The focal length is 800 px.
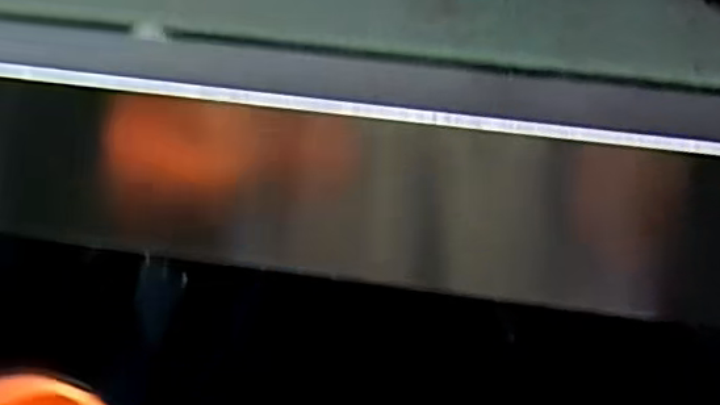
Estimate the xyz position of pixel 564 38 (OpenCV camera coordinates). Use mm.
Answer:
(95, -78, 393)

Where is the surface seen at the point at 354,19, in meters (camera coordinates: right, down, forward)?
(-0.004, -0.093, 0.406)

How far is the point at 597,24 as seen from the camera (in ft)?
1.326

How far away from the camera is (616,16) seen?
41.1cm

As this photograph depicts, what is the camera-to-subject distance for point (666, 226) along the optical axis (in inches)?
25.42

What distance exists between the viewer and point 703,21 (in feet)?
1.350

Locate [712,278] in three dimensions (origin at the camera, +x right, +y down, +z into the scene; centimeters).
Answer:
(28.1, 5.9, 69.6)

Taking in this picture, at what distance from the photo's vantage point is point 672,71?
368 mm

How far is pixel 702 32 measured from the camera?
0.407 m

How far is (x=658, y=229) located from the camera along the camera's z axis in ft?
2.120

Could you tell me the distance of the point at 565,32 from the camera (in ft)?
1.306

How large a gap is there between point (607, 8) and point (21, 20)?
0.945 feet

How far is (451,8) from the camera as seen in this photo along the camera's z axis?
1.320ft
